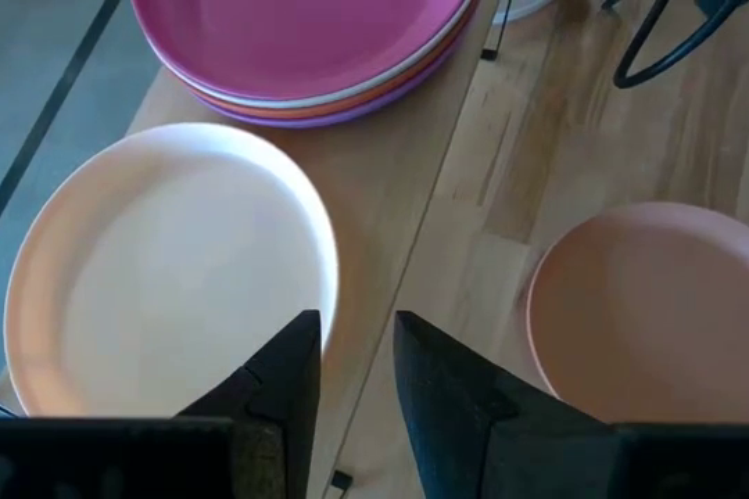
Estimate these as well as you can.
How far ahead of the fingertips, along the approach axis, is the cream plate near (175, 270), in mm?
=> 136
Left or right of the gripper: the cream plate?
=> left
